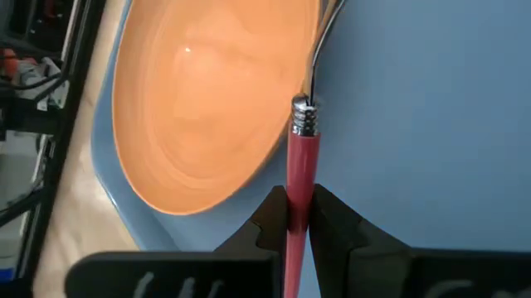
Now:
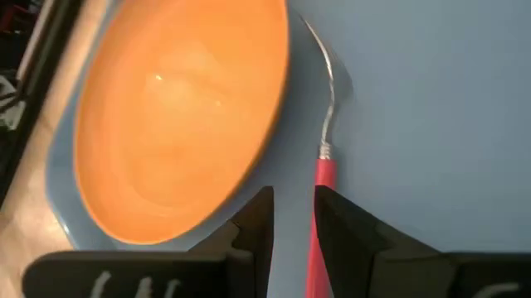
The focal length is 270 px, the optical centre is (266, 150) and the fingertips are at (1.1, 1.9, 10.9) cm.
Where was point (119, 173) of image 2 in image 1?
[155, 146]
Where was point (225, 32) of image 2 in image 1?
out of view
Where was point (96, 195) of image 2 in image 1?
[136, 168]
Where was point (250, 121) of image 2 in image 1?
[279, 90]
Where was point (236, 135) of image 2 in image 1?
[265, 105]
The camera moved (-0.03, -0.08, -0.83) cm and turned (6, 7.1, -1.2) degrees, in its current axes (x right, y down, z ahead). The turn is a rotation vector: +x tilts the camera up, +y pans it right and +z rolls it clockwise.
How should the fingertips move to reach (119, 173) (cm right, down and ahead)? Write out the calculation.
In image 1: (155, 146)
Lens distortion: small
With the camera's turn undone = (155, 146) rotated by (-6, -7.1, 1.2) degrees = (113, 172)
Shift in x = 113 - 119 = -6 px, too small to triangulate
Depth by eye ≈ 24.4 cm
Right of the camera = (x - centre x) × depth / focal length = (119 - 266) × 24.4 / 270 = -13.3 cm
Down from the camera = (y - centre y) × depth / focal length = (173 - 150) × 24.4 / 270 = 2.1 cm
From the fingertips = (right, down, depth) - fingertips = (-13.3, 2.1, 24.4) - (1.1, 1.9, 10.9) = (-14.4, 0.2, 13.5) cm
Between the fingers? no
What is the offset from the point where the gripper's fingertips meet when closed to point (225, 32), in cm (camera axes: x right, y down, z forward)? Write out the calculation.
In image 1: out of view, so can't triangulate
Depth by eye ≈ 20.6 cm
Right of the camera = (x - centre x) × depth / focal length = (225 - 266) × 20.6 / 270 = -3.1 cm
Down from the camera = (y - centre y) × depth / focal length = (32 - 150) × 20.6 / 270 = -9.0 cm
From the fingertips = (right, down, depth) - fingertips = (-3.1, -9.0, 20.6) - (1.1, 1.9, 10.9) = (-4.2, -10.9, 9.7) cm
Between the fingers? no
